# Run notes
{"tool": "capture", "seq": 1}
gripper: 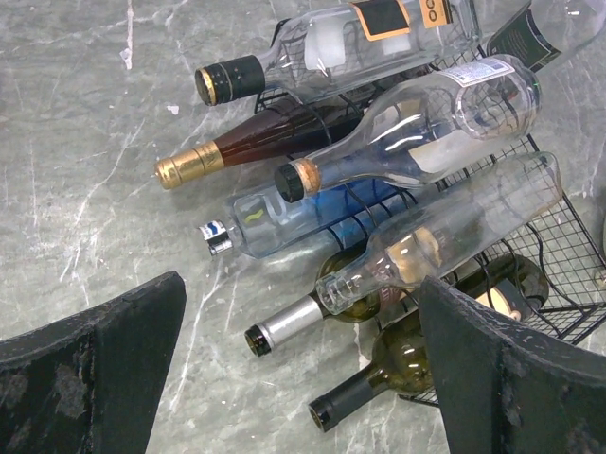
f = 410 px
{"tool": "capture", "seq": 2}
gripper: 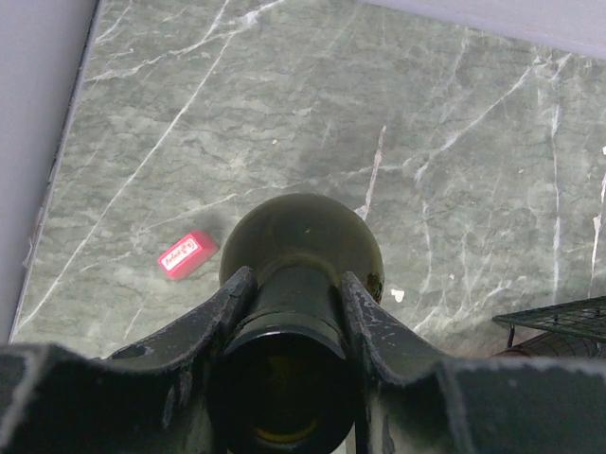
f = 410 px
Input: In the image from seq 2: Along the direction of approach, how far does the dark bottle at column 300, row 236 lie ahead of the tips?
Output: 0.9in
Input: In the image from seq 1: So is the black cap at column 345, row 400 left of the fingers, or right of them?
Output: Right
